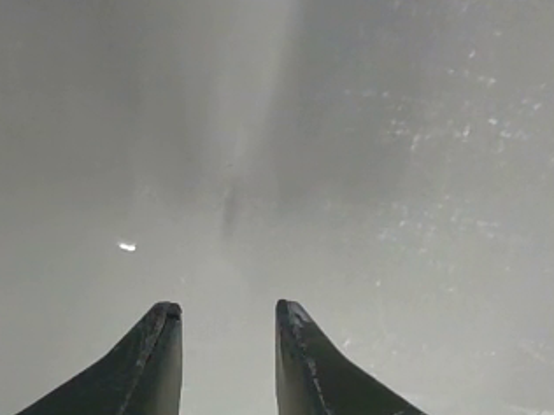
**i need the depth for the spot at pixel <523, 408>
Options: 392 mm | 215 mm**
215 mm

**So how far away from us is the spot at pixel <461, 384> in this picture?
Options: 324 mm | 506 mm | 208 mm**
208 mm

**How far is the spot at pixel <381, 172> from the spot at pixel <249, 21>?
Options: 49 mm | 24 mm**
49 mm

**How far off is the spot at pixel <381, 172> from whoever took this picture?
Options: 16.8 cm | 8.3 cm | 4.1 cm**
16.8 cm

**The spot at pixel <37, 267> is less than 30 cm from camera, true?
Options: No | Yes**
Yes

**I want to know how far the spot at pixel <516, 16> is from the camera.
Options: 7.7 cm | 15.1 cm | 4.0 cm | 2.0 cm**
15.1 cm

